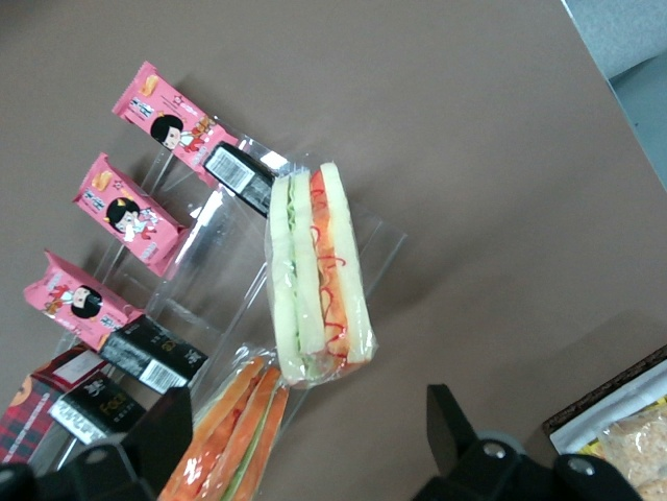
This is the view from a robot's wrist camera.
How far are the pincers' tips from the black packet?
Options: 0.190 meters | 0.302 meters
0.190 meters
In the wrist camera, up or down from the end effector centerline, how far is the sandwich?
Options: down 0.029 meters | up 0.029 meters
up 0.029 meters
